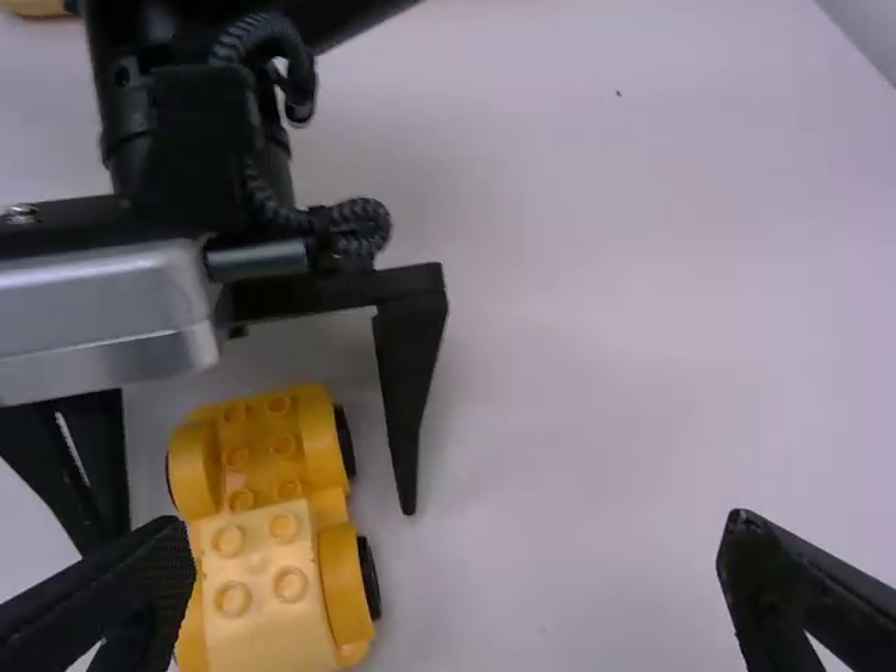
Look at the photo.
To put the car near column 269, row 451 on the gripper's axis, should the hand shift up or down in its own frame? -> down
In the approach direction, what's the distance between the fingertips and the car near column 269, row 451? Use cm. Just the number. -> 8.4
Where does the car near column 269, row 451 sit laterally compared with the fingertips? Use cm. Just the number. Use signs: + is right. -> -6.4
